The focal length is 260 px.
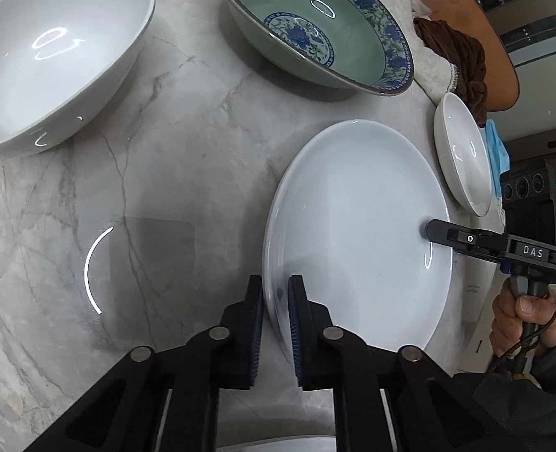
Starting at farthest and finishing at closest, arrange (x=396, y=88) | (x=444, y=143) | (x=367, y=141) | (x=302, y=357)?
(x=444, y=143) → (x=367, y=141) → (x=396, y=88) → (x=302, y=357)

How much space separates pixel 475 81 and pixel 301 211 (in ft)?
1.290

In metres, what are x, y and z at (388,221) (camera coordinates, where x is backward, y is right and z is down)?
(-0.165, 0.076, -0.003)

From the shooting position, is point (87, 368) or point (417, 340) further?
point (417, 340)

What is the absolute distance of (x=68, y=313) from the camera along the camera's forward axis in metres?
0.075

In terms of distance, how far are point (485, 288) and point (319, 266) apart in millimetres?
337

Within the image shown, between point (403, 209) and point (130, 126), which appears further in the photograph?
point (403, 209)

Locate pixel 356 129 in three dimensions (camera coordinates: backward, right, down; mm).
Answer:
(-141, 47, -58)

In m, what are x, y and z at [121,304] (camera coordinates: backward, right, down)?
(-0.088, -0.064, 0.033)

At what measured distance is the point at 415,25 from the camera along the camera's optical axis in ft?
0.814

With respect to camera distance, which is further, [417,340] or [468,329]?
[468,329]

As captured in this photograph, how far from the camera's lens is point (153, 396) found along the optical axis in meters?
0.056

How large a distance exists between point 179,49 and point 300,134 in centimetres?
8.3

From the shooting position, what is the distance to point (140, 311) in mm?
91

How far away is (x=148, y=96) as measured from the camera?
9.7 centimetres

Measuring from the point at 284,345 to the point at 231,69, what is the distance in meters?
0.146

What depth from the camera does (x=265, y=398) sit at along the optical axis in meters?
0.114

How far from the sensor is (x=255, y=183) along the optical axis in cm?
12.0

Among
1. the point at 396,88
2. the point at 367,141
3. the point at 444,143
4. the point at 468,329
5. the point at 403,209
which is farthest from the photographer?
the point at 468,329

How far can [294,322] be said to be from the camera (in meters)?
0.090

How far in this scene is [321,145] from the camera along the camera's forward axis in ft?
0.431

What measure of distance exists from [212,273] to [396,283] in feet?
0.427

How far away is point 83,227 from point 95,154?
3.1 centimetres
